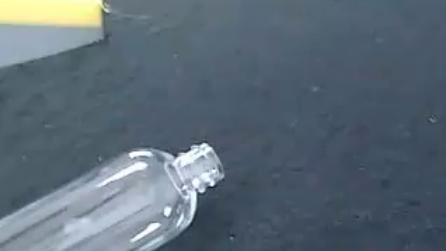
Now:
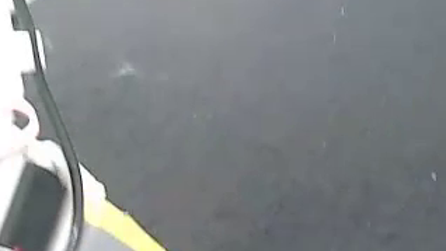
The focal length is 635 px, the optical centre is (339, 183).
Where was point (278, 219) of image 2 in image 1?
[264, 164]
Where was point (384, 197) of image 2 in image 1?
[379, 141]
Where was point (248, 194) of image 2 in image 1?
[233, 138]
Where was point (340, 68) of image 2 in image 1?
[333, 7]
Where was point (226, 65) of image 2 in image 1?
[211, 4]
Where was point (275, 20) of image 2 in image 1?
out of view
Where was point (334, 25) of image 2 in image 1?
out of view
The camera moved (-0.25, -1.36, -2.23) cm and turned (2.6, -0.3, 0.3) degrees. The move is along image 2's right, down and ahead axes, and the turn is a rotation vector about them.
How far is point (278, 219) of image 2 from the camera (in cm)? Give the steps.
Match in image 1: (264, 164)
Lens distortion: small
Without the rotation = (264, 164) rotated by (-2.6, 0.3, -0.3) degrees = (267, 193)
Parallax in y = 193 − 219 = -26 px
Pixels from centre = 193 − 183 = 10 px
Depth = (focal length × move down − pixels from centre × move ahead) ÷ parallax = (635 × (-1.36) − 10 × (-2.23)) ÷ (-26) = (-863.6 − (-22.3)) ÷ (-26) = -841.3 ÷ (-26) = 32.4 cm
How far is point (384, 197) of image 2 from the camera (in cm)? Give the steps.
Match in image 1: (379, 141)
Lens distortion: small
Without the rotation = (379, 141) rotated by (-2.6, 0.3, -0.3) degrees = (382, 170)
Parallax in y = 170 − 197 = -27 px
Pixels from centre = 170 − 183 = -13 px
Depth = (focal length × move down − pixels from centre × move ahead) ÷ parallax = (635 × (-1.36) − (-13) × (-2.23)) ÷ (-27) = (-863.6 − 28.99) ÷ (-27) = -892.59 ÷ (-27) = 33.1 cm
